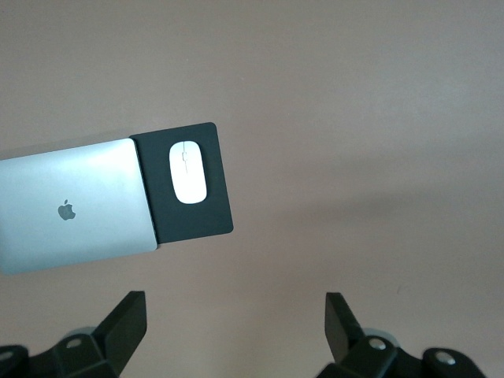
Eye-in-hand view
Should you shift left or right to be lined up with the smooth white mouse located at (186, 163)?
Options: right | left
left
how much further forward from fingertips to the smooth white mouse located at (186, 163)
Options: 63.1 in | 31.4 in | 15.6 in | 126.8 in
15.6 in
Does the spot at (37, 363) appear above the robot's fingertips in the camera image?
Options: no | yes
no
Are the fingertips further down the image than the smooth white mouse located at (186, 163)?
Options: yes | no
yes
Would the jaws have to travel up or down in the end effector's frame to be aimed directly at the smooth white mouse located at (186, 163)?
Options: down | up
up
